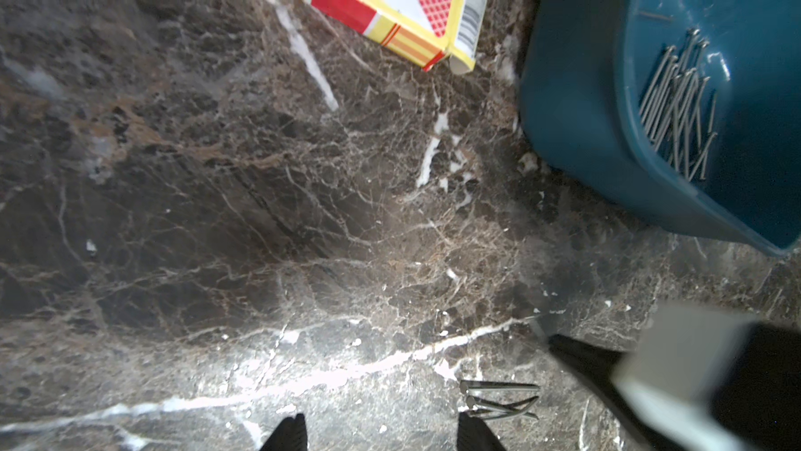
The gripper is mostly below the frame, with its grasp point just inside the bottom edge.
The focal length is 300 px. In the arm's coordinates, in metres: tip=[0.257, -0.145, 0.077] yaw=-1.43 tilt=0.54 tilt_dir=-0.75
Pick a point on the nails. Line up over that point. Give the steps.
Nails: pixel (500, 408)
Where the gripper would land: (331, 351)
Error right in the picture ≈ 0.113 m
Error up in the picture ≈ -0.057 m
Picture right, in the arm's axes = (cos(yaw), sin(yaw)) = (cos(-1.43), sin(-1.43)) = (0.140, -0.990)
Picture up, in the arm's axes = (-sin(yaw), cos(yaw)) = (0.990, 0.140)
Move = error right × picture right + error up × picture up = 0.113 × (0.140, -0.990) + (-0.057) × (0.990, 0.140) = (-0.041, -0.120) m
Target = tip + move = (0.257, -0.145) + (-0.041, -0.120) = (0.216, -0.265) m
Distance to move = √((-0.041)² + (-0.120)²) = 0.127 m
Already lined up (within 0.02 m)? 0.127 ≥ 0.02, so no
